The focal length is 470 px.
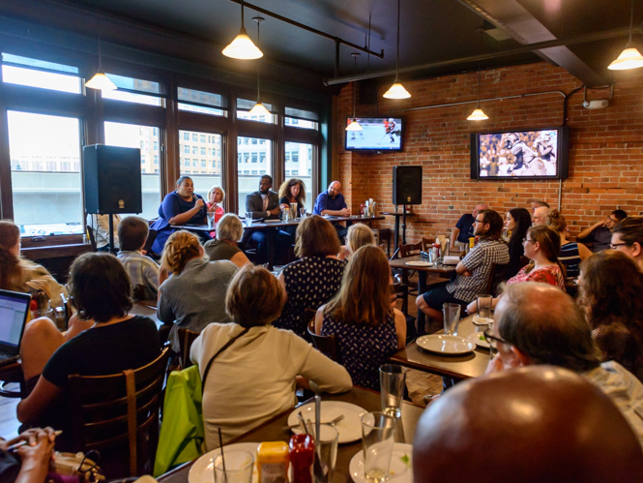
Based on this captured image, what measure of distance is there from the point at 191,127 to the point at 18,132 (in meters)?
2.18

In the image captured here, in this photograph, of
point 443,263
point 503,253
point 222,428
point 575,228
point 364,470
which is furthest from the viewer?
point 575,228

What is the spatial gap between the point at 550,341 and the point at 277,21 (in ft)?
18.0

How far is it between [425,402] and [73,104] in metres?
5.08

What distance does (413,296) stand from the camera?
611 centimetres

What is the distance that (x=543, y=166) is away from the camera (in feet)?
22.3

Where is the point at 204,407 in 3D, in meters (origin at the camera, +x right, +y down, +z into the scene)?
(-0.39, 0.56, 1.60)

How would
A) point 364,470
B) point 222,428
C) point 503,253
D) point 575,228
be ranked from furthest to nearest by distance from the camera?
point 575,228
point 503,253
point 222,428
point 364,470

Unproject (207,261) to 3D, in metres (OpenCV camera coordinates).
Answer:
(-0.66, 0.12, 2.75)

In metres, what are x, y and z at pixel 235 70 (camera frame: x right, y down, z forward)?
(-1.28, -2.55, 7.02)

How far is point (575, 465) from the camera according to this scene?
1.14 ft

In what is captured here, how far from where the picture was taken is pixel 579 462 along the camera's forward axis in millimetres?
350

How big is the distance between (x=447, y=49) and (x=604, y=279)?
567cm

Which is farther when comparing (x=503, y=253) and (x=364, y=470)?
(x=503, y=253)

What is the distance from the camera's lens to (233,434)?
158 cm

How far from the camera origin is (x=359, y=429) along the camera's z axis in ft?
4.49

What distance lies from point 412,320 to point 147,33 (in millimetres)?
4753

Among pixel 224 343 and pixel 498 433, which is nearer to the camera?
pixel 498 433

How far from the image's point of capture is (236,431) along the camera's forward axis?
1.57m

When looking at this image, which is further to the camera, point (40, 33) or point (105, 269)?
point (40, 33)

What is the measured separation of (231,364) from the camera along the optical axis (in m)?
1.58

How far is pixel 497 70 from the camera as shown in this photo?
7.20 meters

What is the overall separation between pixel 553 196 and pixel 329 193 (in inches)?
134
